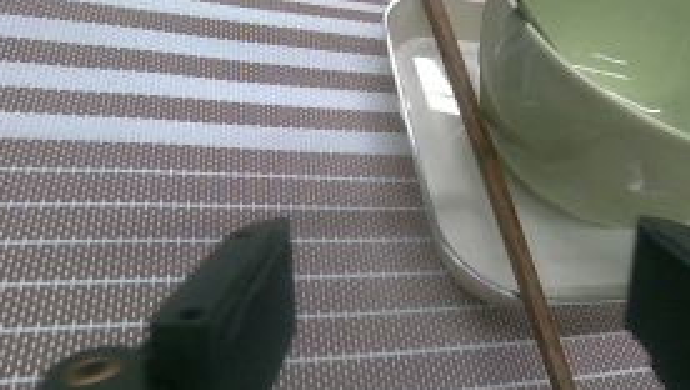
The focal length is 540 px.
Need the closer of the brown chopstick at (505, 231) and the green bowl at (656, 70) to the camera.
The brown chopstick

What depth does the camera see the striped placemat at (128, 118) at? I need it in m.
0.189 metres

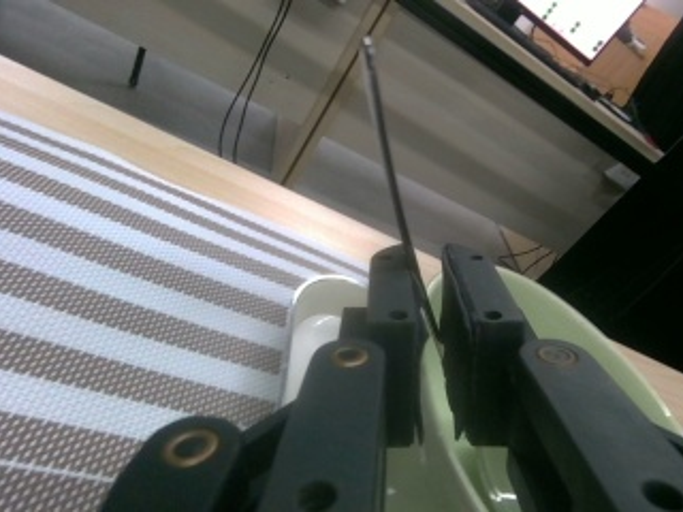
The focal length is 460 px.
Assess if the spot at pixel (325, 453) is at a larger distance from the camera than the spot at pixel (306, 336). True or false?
False

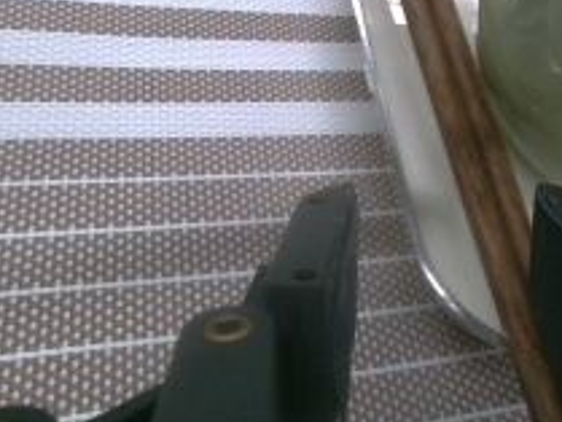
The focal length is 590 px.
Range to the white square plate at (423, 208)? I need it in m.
0.142 metres

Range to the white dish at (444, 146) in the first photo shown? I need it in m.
0.203 metres

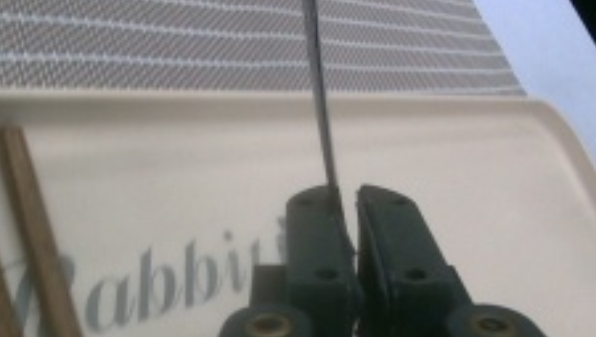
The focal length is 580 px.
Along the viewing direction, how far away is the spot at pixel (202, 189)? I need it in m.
0.168 metres

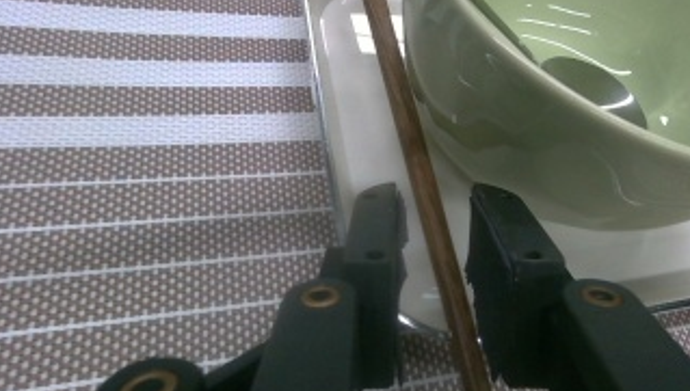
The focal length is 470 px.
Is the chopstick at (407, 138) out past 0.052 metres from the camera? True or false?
True

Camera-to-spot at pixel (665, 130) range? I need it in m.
0.150 metres

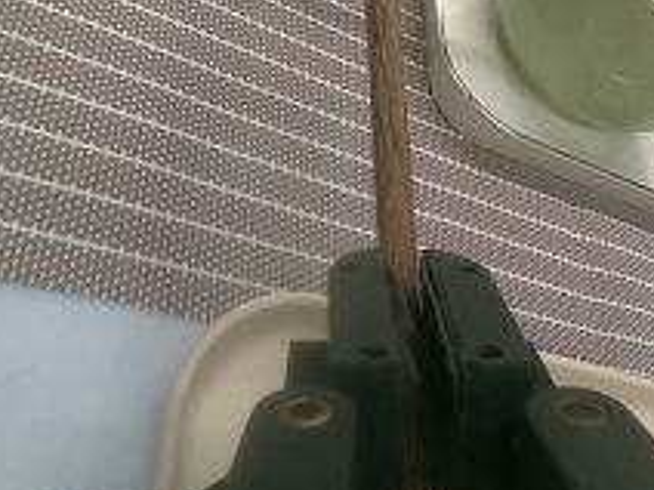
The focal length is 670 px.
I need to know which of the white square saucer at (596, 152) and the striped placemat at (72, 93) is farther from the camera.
The white square saucer

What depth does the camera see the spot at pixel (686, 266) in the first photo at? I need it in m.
0.073 metres

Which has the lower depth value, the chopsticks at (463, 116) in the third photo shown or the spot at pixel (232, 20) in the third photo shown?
The chopsticks at (463, 116) in the third photo shown

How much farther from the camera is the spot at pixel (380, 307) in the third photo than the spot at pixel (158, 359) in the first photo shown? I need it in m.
0.061 metres

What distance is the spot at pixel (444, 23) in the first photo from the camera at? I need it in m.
0.213 metres

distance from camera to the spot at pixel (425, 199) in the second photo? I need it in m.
1.925 metres

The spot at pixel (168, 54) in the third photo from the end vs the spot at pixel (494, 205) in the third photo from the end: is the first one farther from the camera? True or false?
False

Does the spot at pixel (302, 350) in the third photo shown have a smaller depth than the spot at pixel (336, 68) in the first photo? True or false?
True

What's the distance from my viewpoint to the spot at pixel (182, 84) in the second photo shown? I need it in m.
1.667 metres

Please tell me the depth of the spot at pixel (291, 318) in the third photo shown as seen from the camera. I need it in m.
0.072 metres

